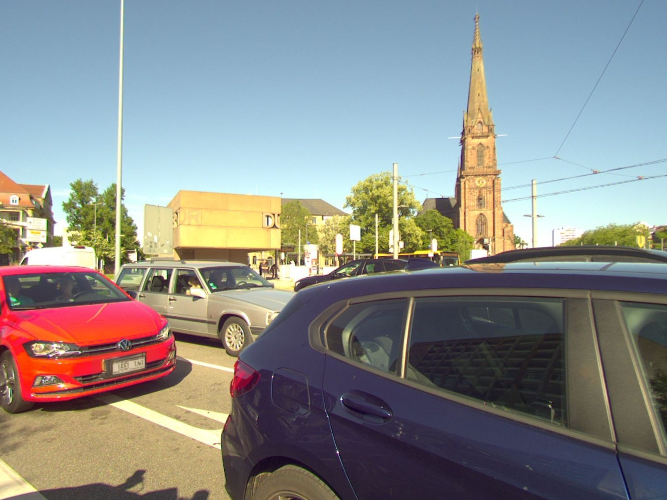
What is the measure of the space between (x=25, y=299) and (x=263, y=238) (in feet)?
113

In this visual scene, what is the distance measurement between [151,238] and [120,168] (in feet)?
11.5

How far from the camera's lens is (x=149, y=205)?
1425 cm

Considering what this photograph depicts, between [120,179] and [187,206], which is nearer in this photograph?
[120,179]

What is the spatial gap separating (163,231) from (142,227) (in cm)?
92

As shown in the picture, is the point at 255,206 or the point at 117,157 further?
the point at 255,206

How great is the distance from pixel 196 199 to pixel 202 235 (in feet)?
9.79

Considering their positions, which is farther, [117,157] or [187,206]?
[187,206]

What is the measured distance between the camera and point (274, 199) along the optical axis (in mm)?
40480

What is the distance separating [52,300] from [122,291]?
41.4 inches

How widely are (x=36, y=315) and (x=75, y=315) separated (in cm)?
35

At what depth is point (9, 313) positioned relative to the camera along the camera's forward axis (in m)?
4.33

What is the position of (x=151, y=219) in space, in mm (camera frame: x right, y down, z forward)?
(-6036, -975, 14320)

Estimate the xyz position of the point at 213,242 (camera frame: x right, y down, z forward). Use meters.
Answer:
(-10.38, -0.67, 37.79)

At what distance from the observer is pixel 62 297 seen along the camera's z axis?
19.0ft

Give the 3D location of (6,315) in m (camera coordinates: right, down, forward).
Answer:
(-3.38, 0.65, 4.33)

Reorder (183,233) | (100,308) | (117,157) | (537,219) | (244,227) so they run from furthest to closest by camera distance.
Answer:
1. (244,227)
2. (183,233)
3. (537,219)
4. (117,157)
5. (100,308)

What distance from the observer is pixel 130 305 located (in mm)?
5217

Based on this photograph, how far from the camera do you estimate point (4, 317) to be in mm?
4342

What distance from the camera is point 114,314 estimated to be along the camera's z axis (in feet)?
15.4

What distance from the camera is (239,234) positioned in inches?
1530

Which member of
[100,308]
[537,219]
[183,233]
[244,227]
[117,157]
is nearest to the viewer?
[100,308]

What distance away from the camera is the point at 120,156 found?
52.0ft
